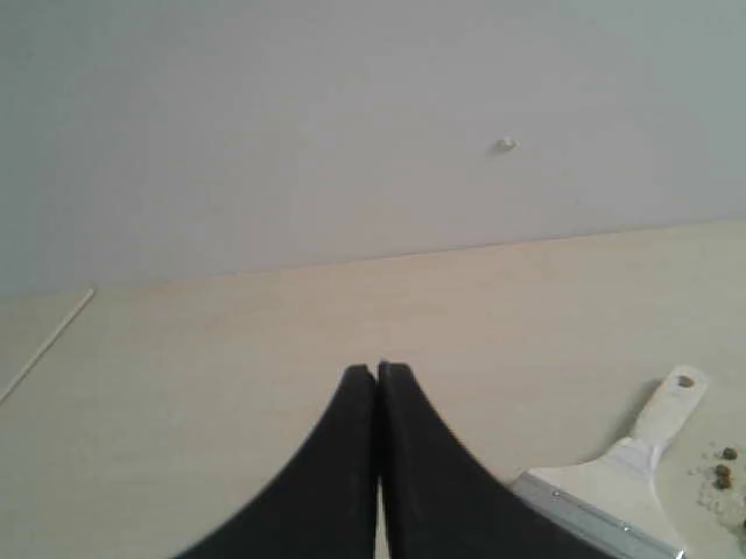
Q1. how far till the fingertips are even with the brush handle
No need to be exact. Spell it out.
A1. Twenty-four centimetres

Q2. Is the brush handle sitting left or right of the fingertips?
A2. Right

